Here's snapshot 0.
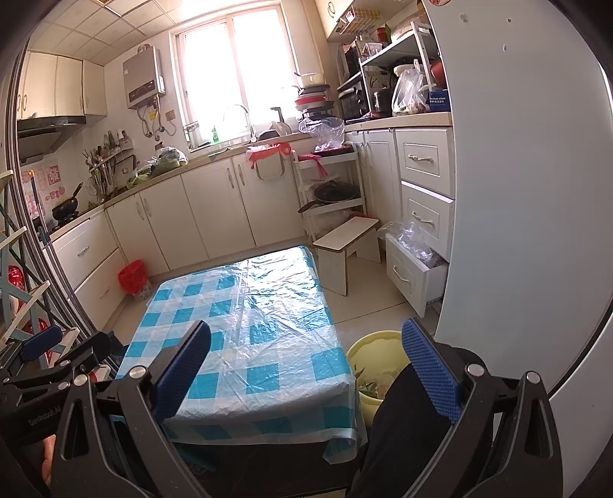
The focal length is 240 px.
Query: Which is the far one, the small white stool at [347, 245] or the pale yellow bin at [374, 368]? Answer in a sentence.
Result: Of the small white stool at [347, 245] and the pale yellow bin at [374, 368], the one farther from the camera is the small white stool.
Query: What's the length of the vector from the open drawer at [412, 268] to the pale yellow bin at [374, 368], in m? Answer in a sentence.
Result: Between the open drawer at [412, 268] and the pale yellow bin at [374, 368], the distance is 0.392 m.
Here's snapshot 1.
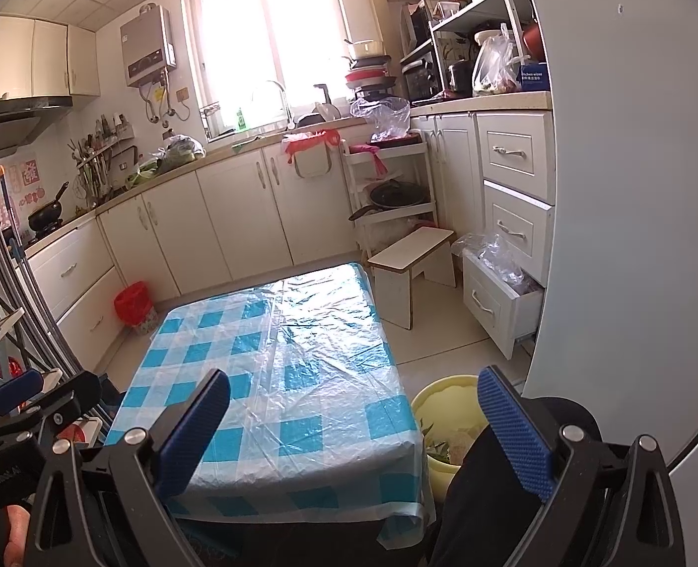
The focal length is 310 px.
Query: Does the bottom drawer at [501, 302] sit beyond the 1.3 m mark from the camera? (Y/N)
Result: N
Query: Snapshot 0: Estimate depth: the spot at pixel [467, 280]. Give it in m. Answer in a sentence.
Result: The camera is separated from the spot at pixel [467, 280] by 0.435 m.
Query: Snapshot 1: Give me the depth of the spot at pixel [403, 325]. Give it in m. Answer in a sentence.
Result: In camera coordinates, the spot at pixel [403, 325] has a depth of 1.151 m.
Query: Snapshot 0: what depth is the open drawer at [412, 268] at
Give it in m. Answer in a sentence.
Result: From the lens, the open drawer at [412, 268] is about 0.799 m away.
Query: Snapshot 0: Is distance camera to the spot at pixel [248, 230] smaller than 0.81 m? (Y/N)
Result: N
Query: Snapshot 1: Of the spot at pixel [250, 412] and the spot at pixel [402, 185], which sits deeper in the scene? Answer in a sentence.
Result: Between the spot at pixel [250, 412] and the spot at pixel [402, 185], the more distant from the lens is the spot at pixel [402, 185].
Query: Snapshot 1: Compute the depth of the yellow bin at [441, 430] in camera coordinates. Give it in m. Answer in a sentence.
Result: The z-distance from the camera to the yellow bin at [441, 430] is 0.584 m.
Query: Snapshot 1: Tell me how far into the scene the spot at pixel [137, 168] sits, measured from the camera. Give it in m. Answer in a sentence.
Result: The distance between the camera and the spot at pixel [137, 168] comes out to 1.322 m.
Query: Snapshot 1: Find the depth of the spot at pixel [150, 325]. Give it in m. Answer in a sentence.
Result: The camera is separated from the spot at pixel [150, 325] by 1.499 m.
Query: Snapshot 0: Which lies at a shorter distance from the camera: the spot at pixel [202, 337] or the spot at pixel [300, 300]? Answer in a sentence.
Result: Of the spot at pixel [202, 337] and the spot at pixel [300, 300], the camera is closer to the spot at pixel [202, 337].
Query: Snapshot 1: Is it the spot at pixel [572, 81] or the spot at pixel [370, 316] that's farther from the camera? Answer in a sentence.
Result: Comparing the spot at pixel [370, 316] and the spot at pixel [572, 81], the more distant object is the spot at pixel [370, 316].
